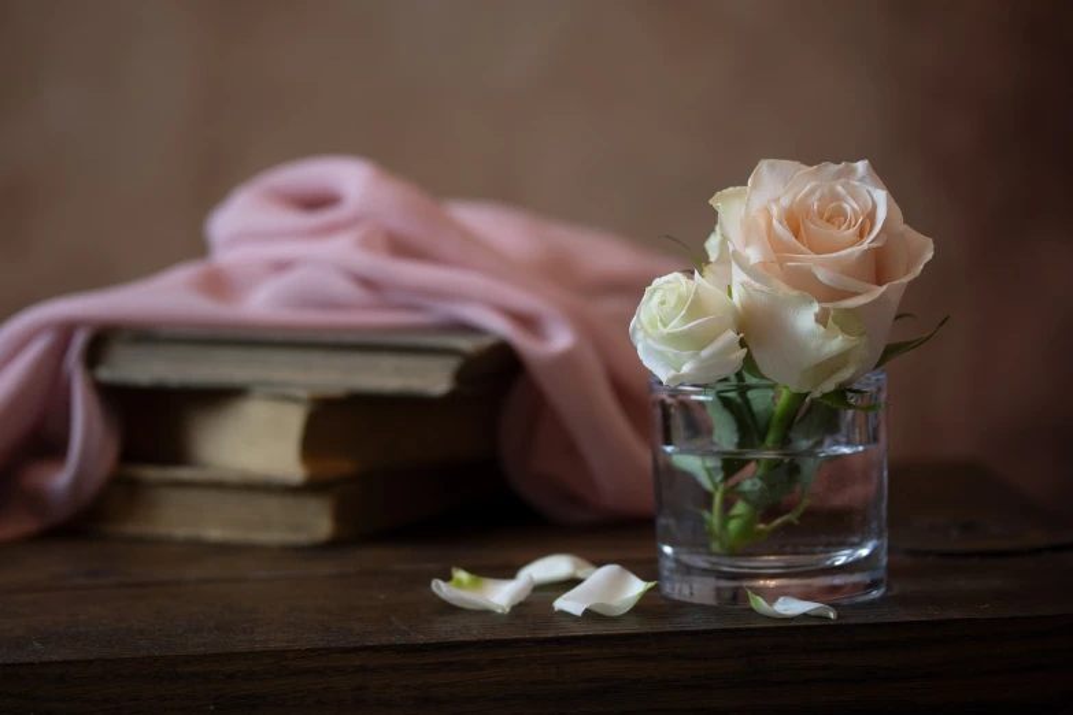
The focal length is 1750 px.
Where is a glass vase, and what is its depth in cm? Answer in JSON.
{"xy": [769, 492], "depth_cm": 62.6}
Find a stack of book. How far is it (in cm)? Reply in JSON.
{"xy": [296, 433], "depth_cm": 76.9}
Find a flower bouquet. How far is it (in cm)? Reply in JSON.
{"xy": [779, 386], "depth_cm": 61.7}
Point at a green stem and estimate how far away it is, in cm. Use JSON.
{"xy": [772, 441], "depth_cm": 62.2}
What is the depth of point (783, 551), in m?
0.630
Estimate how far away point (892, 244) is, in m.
0.591
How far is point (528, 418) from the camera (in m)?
0.855
